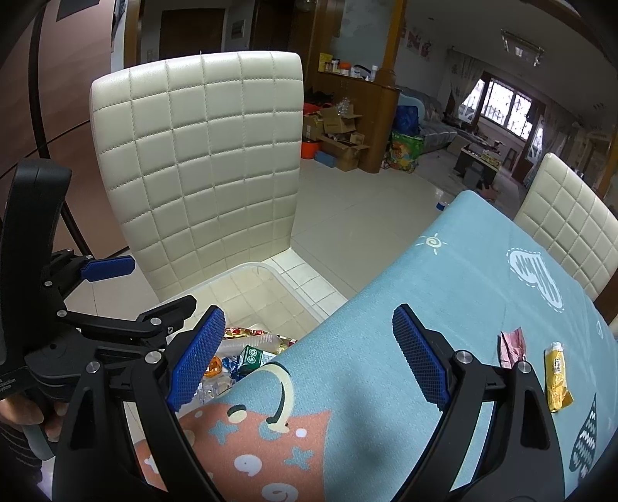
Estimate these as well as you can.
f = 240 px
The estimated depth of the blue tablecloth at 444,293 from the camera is 0.2 meters.
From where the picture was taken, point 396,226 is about 1.6 meters away.
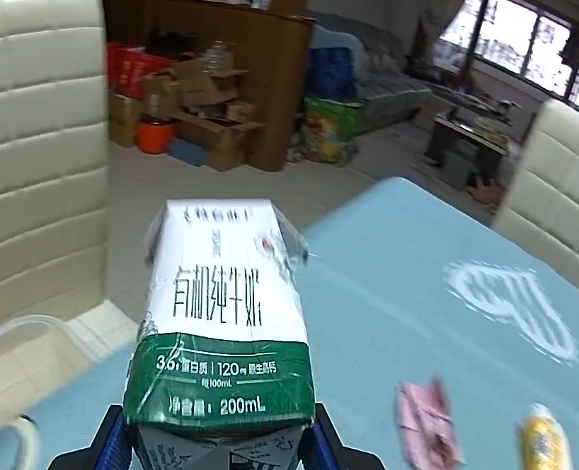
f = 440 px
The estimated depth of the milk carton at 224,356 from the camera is 0.1 meters.
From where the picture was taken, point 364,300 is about 0.3 meters away.
